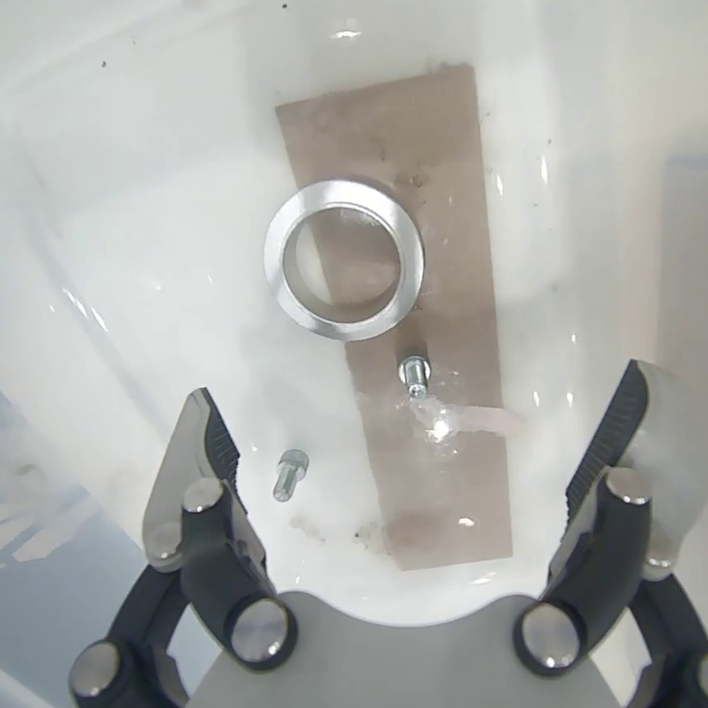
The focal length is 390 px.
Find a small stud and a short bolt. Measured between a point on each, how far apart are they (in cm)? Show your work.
Small stud: at (415, 372), depth: about 15.0 cm
Short bolt: at (290, 472), depth: about 16.7 cm
Gap in the image plane: about 6.9 cm
Depth gap = 16.7 - 15.0 = 1.7 cm
Total distance = sqrt(gap in the image plane^2 + depth gap^2) = sqrt(6.9^2 + 1.7^2) = 7.1 cm
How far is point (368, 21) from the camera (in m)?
0.107
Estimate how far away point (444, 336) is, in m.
0.153
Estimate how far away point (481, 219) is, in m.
0.134
